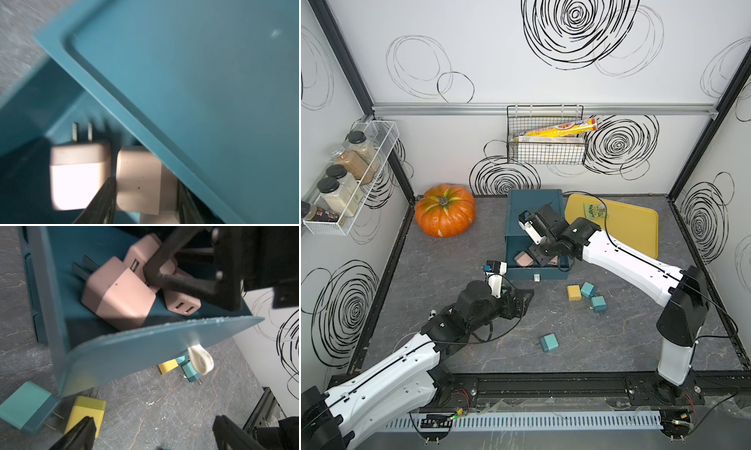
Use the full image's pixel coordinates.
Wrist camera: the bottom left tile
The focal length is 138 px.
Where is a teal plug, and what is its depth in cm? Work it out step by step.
Position in the image: (26, 410)
Endpoints: (10, 395), (46, 420)
Apparent size = sqrt((46 - 10)**2 + (420 - 395)**2) = 44 px
Actual size ~ 4.7 cm
Depth = focal length * actual size / apparent size = 138 * 4.7 / 44 = 14.7 cm
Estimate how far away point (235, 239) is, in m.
0.074
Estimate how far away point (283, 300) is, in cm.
8.1
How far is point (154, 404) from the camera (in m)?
0.275
